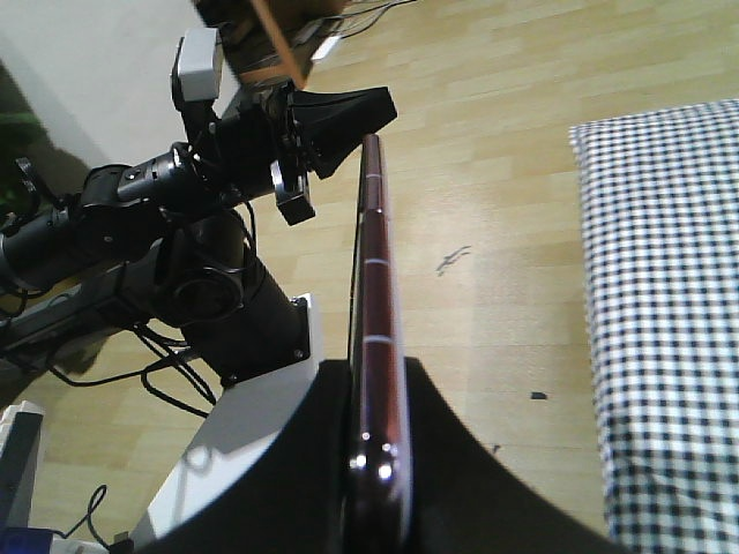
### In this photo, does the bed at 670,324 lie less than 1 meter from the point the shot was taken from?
Yes.

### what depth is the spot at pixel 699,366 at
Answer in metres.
0.696

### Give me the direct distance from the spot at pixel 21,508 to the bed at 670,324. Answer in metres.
0.739

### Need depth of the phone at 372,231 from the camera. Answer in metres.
0.145

